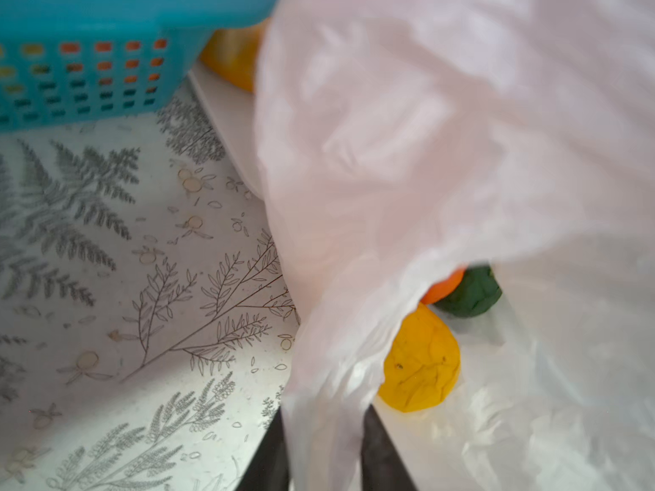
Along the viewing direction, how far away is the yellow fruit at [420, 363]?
18.6 cm
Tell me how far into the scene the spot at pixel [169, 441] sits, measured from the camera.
14.9 cm
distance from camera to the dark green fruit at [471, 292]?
22.6 cm
